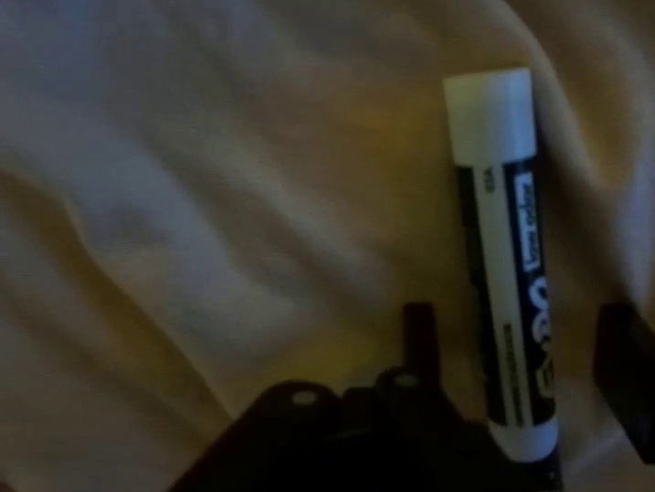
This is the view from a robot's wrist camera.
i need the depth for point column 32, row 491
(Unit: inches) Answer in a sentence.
It's about 7.5 in away.

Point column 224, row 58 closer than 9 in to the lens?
yes

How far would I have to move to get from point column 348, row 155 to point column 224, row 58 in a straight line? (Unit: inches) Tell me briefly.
1.4 in

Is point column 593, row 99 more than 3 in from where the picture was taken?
yes

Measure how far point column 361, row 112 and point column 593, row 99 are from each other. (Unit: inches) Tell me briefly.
~2.1 in

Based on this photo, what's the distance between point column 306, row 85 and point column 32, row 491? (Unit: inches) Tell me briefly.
Roughly 5.2 in.

